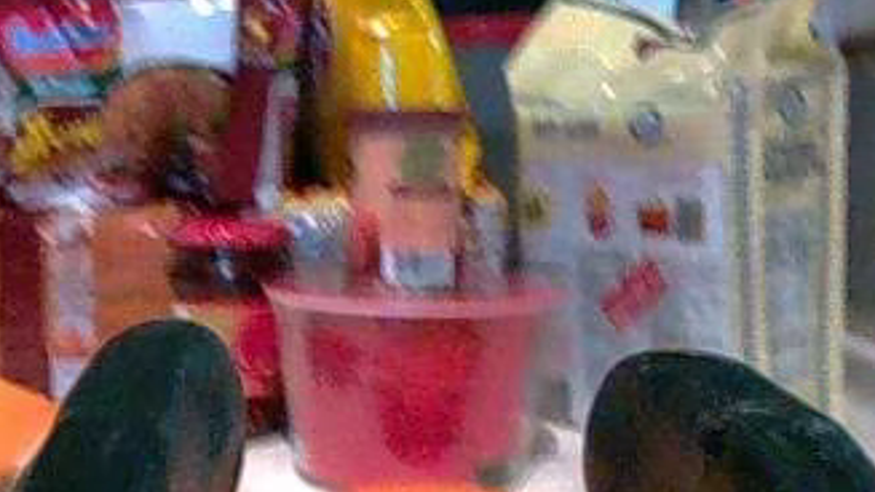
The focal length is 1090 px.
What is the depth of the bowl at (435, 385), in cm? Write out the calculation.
True span ≈ 10.1 cm
Opposite edges: (287, 385), (528, 385)
Span in pixels = 528 - 287 = 241 px
Distance = focal length * true span / span in pixels = 1090 * 10.1 / 241 = 45.7 cm
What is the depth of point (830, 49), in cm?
46.9
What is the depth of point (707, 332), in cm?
48.3
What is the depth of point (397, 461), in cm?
44.6
